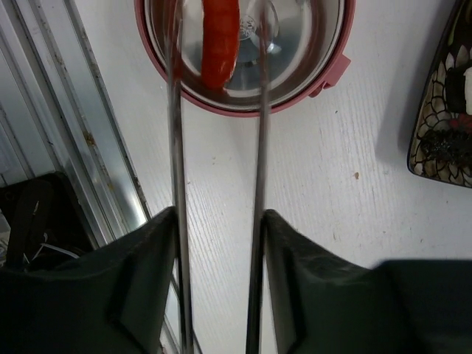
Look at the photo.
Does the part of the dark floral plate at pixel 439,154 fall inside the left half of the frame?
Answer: No.
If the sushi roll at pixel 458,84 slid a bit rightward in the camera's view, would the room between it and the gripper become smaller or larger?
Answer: Larger.
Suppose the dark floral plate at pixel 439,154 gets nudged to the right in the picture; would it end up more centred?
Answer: No.
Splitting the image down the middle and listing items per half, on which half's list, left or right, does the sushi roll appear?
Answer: Right.
